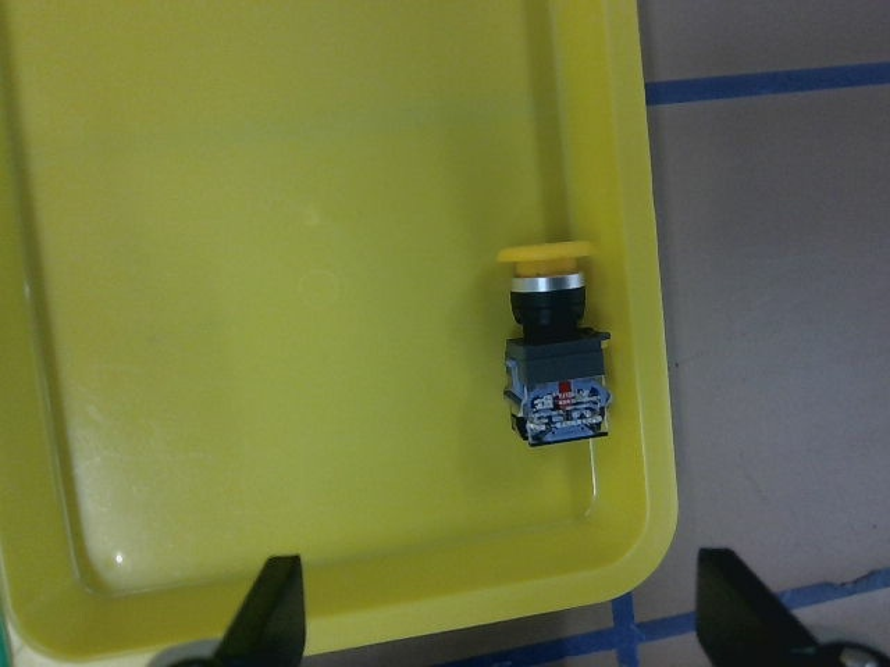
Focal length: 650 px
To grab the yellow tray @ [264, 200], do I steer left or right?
left
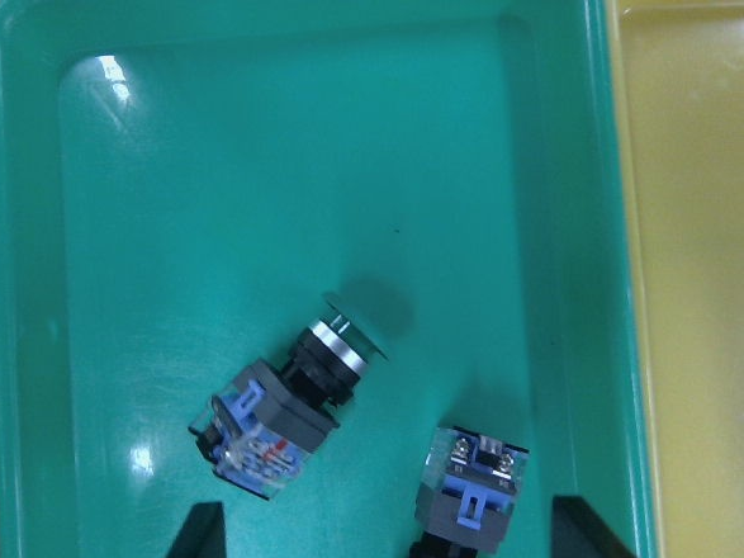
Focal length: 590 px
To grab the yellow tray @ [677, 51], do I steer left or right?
right
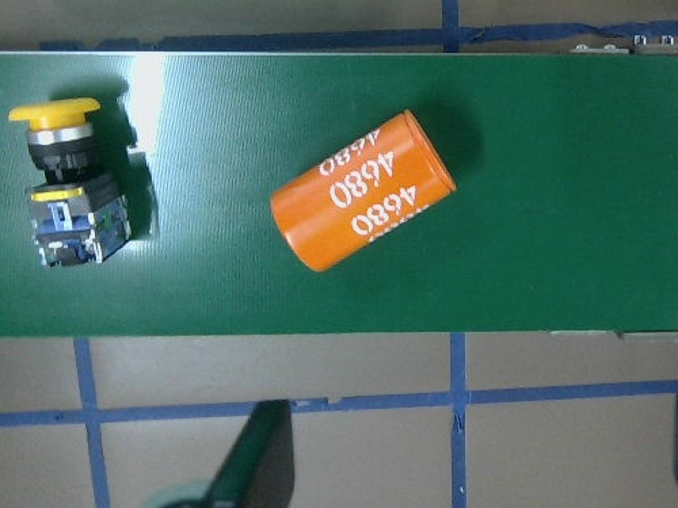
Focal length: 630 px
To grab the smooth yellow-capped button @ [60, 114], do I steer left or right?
left
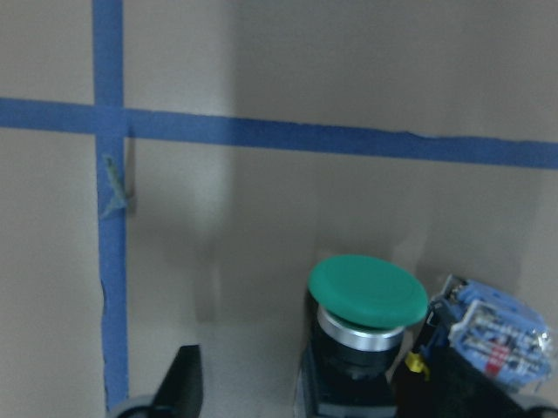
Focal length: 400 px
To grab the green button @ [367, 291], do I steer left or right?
right
